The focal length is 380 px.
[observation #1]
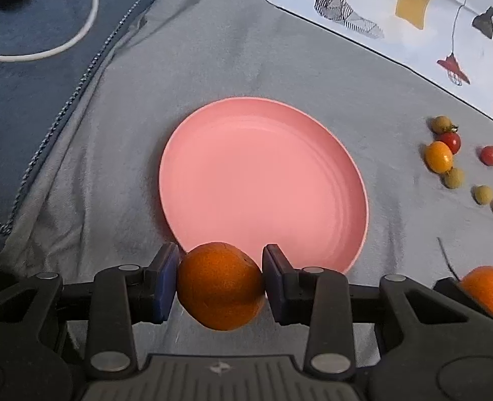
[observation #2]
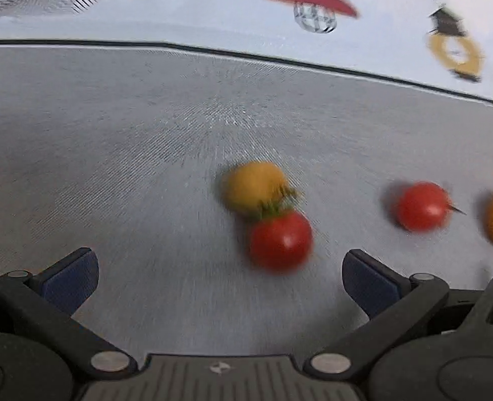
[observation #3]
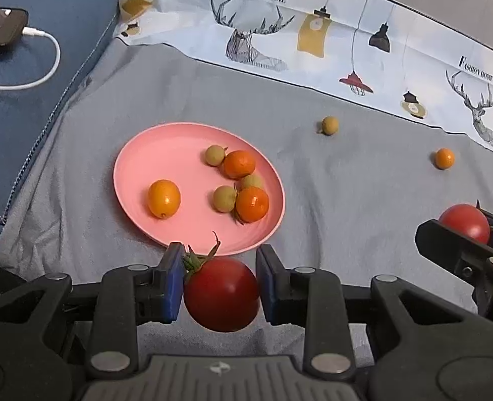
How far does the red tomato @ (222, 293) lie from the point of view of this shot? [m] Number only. 0.130
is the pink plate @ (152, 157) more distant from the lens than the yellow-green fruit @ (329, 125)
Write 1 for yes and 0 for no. 0
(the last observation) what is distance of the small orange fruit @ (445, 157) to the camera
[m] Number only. 0.604
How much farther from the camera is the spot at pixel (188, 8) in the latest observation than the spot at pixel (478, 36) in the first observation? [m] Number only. 0.116
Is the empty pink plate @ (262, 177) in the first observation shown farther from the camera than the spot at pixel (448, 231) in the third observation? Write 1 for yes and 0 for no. 1
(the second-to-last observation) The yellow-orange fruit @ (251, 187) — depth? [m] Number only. 0.177
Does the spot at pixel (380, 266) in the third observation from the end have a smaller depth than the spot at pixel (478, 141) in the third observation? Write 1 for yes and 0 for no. 1
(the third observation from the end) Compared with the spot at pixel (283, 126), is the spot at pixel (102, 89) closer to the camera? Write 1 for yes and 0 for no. 1
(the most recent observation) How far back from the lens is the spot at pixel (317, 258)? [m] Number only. 0.418
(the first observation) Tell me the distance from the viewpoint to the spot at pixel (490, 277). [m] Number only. 0.165
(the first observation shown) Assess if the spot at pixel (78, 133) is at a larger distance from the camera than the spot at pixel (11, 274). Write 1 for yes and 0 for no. 1
